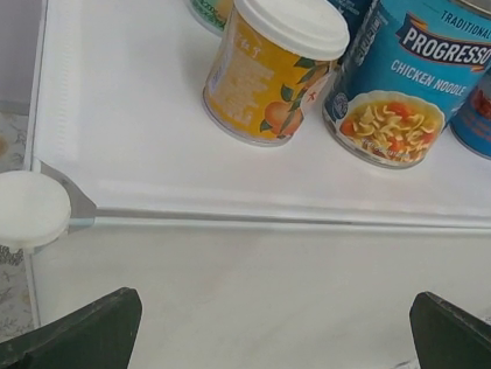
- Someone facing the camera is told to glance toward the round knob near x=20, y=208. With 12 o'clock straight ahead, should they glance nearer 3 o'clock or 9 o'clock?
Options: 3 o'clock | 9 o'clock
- 3 o'clock
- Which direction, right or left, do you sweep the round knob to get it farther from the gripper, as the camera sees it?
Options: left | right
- left
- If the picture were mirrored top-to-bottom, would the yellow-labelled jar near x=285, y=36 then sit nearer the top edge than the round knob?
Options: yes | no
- no
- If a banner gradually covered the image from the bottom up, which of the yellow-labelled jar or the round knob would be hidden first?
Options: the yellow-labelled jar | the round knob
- the round knob
